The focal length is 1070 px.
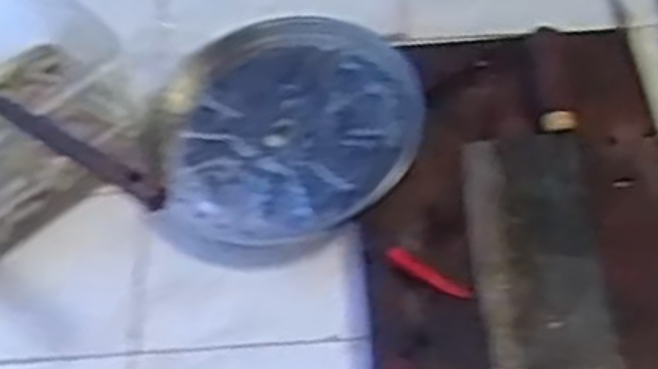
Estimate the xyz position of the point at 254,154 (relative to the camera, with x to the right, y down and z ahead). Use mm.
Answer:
(-61, -24, 868)

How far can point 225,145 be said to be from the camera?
87.4cm

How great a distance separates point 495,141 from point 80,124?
32.6 centimetres

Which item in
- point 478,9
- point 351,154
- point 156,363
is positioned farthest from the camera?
point 478,9

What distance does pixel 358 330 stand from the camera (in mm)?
772

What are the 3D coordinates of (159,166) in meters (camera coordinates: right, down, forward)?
(-0.135, -0.014, 0.855)

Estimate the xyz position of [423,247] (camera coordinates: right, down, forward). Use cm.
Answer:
(6.9, 4.6, 77.5)

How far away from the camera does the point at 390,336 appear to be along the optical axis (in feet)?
2.52

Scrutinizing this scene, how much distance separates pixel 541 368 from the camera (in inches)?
28.83

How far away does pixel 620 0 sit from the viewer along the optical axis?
97.1 centimetres

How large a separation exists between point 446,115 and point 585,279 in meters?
0.18

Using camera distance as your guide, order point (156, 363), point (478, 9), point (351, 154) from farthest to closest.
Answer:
1. point (478, 9)
2. point (351, 154)
3. point (156, 363)

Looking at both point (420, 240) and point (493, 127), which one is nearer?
point (420, 240)

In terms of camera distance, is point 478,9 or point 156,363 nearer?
point 156,363

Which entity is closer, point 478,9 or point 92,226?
point 92,226

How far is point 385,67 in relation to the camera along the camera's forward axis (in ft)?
2.92

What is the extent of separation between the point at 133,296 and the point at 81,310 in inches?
1.55

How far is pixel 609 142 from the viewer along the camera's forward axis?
83.9 cm

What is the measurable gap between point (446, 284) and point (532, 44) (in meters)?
0.24

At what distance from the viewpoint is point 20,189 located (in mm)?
810

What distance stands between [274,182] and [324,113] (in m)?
0.08

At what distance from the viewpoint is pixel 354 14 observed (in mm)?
981

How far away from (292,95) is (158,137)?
11.7 cm
